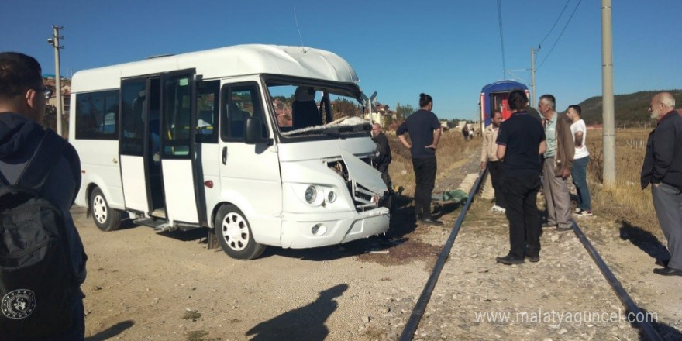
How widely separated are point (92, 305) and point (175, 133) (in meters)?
2.77

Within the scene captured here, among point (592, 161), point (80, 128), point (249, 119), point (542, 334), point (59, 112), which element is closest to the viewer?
point (542, 334)

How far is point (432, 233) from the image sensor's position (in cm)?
869

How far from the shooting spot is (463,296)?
5523 millimetres

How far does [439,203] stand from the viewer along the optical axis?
1128cm

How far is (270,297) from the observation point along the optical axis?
5.76 metres

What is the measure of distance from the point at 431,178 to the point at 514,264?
263 centimetres

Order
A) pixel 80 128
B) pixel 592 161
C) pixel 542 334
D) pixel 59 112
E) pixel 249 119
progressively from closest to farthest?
pixel 542 334, pixel 249 119, pixel 80 128, pixel 592 161, pixel 59 112

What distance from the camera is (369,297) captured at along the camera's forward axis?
563 cm

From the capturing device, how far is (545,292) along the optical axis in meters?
5.61

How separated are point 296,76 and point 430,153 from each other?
9.59 ft

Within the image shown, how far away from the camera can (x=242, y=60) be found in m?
6.80

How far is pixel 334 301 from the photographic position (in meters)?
5.57

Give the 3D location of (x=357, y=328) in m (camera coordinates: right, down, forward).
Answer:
(0.15, 1.44, 4.82)

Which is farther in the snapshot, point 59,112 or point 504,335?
point 59,112

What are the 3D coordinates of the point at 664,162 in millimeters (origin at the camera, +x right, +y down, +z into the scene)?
(3623, -91, 5902)

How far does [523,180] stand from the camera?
21.2 feet

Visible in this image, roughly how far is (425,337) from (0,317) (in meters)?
3.36

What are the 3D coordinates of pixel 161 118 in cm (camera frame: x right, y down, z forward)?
(-260, -76, 763)

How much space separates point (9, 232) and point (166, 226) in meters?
5.99

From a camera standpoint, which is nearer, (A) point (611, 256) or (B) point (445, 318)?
(B) point (445, 318)

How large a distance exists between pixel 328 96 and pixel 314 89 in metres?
0.61
